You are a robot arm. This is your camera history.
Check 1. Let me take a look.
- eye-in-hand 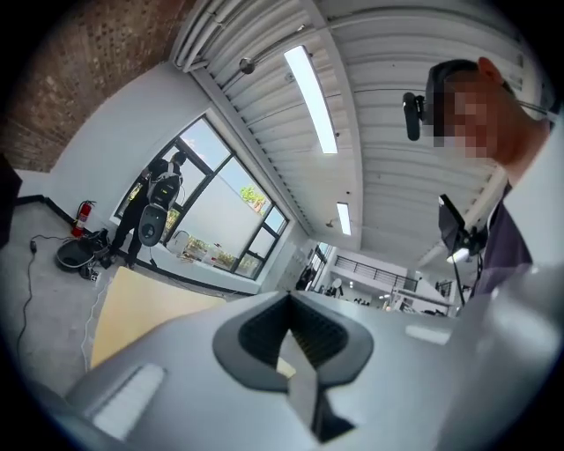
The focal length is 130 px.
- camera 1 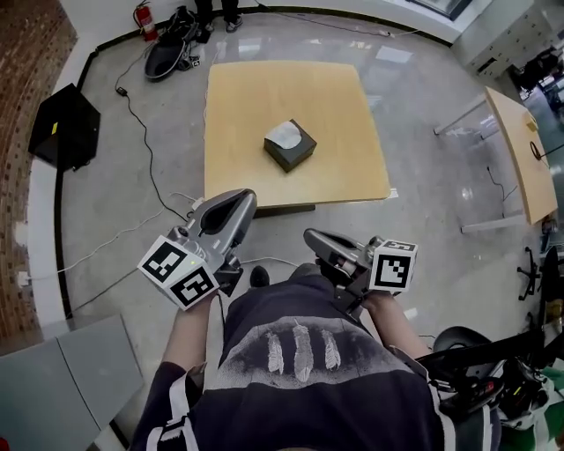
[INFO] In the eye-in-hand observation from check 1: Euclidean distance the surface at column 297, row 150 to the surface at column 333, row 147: 0.88 m
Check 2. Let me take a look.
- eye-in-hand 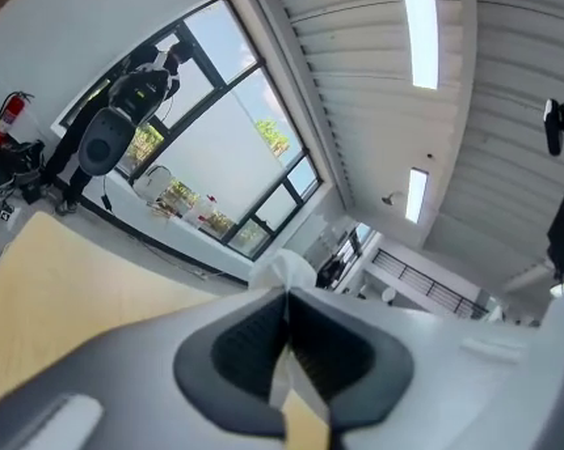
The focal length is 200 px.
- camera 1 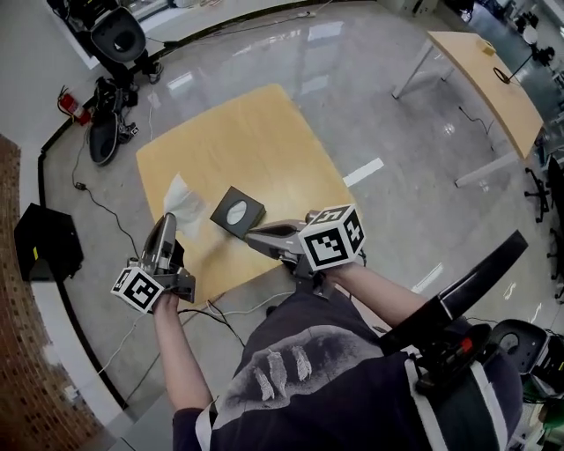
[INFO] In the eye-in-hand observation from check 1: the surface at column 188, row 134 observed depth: 1.68 m
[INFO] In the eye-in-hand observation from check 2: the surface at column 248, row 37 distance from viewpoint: 1.67 m
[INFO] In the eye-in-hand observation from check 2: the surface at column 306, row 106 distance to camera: 2.40 m
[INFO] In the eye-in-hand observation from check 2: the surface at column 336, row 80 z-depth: 1.90 m
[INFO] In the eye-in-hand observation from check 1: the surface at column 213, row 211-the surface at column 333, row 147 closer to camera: the surface at column 333, row 147
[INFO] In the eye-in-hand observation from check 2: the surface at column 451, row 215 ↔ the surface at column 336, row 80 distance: 2.51 m
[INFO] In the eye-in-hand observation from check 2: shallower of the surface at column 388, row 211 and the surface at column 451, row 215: the surface at column 451, row 215
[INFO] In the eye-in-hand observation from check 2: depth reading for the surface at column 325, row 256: 4.02 m
